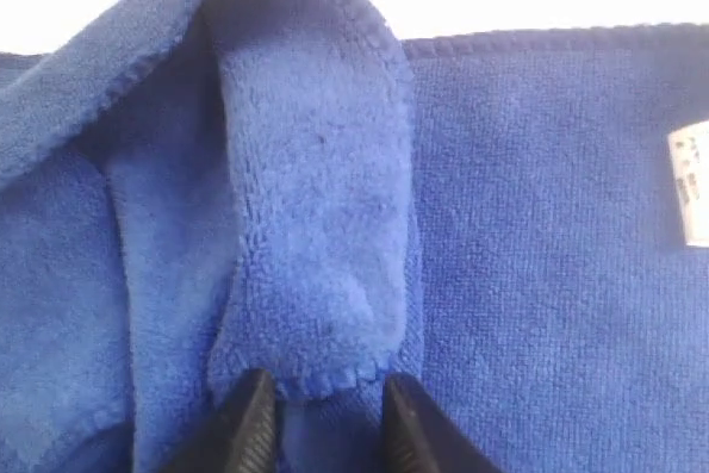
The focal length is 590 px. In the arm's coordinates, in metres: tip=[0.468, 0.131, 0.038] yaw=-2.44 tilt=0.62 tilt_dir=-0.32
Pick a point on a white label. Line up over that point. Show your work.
White label: pixel (690, 185)
Where the gripper would land: (324, 417)
Offset right in the image ~ 0.074 m
Offset up in the image ~ 0.051 m
Image right, in the arm's axes = (cos(yaw), sin(yaw)) = (cos(-2.44), sin(-2.44)) = (-0.764, -0.645)
Image up, in the arm's axes = (-sin(yaw), cos(yaw)) = (0.645, -0.764)
Move = offset right * image right + offset up * image up = 0.074 * (-0.764, -0.645) + 0.051 * (0.645, -0.764) = (-0.024, -0.087) m
New position = tip + move = (0.468, 0.131) + (-0.024, -0.087) = (0.444, 0.044) m
Distance to move = sqrt((-0.024)**2 + (-0.087)**2) = 0.090 m
Lined up to begin with (within 0.02 m)? 0.090 >= 0.02, so no
